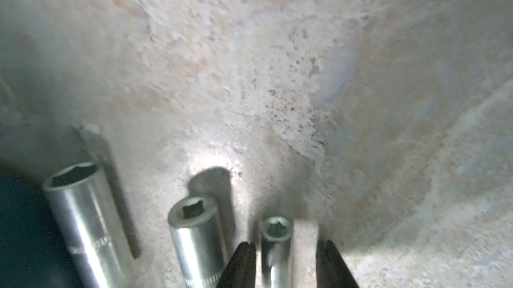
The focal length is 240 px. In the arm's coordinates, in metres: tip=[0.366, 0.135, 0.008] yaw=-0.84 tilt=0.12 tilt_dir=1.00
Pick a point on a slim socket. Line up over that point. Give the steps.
Slim socket: pixel (276, 273)
Where the gripper would land: (281, 254)
Gap right in the image ≈ -0.001 m
Gap up in the image ≈ 0.001 m
Image right, in the arm's axes = (cos(yaw), sin(yaw)) = (cos(-0.84), sin(-0.84)) = (0.667, -0.745)
Image up, in the arm's axes = (-sin(yaw), cos(yaw)) = (0.745, 0.667)
Move = gap right * image right + gap up * image up = -0.001 * (0.667, -0.745) + 0.001 * (0.745, 0.667) = (0.000, 0.001) m
Goal = tip + move = (0.366, 0.135) + (0.000, 0.001) = (0.366, 0.136) m
Length of the move = sqrt(0.000^2 + 0.001^2) = 0.001 m
Lined up before the move (within 0.02 m)? 0.001 < 0.02, so yes
